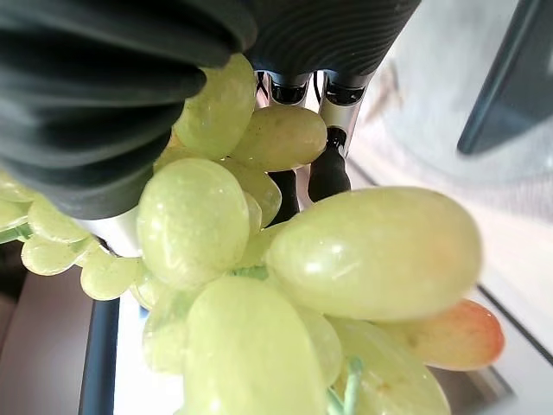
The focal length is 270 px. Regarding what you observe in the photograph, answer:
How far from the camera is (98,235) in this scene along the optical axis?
2.88 inches

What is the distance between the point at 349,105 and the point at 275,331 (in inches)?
3.93

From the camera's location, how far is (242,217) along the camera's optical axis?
7.5 centimetres

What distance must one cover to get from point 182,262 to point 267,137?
5.3 centimetres

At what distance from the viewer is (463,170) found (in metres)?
0.616

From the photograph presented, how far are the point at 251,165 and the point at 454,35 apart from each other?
0.606 meters

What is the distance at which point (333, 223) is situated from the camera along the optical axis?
60mm

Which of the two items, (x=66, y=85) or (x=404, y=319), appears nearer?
(x=66, y=85)

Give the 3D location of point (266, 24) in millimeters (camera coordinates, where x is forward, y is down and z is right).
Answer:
(69, -49, 1)

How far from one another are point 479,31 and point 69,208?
0.637 m

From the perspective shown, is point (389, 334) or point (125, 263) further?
point (125, 263)

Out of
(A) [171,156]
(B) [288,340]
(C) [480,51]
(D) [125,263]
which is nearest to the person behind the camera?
(B) [288,340]

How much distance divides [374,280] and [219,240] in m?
0.037

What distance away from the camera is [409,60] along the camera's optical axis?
0.598m

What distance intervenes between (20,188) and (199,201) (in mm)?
89

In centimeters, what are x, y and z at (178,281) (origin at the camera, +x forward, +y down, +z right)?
(7.2, 1.6, -2.2)

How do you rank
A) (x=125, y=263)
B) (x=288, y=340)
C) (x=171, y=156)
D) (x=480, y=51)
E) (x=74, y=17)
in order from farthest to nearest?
(x=480, y=51) > (x=125, y=263) > (x=171, y=156) > (x=288, y=340) > (x=74, y=17)

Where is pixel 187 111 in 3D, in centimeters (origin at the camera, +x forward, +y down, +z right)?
(7.9, -3.1, -2.2)

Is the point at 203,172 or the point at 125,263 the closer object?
the point at 203,172

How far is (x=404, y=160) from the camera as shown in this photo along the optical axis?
75.3 centimetres

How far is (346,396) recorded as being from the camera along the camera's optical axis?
63 mm

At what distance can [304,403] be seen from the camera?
60 mm

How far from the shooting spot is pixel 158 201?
0.216 feet
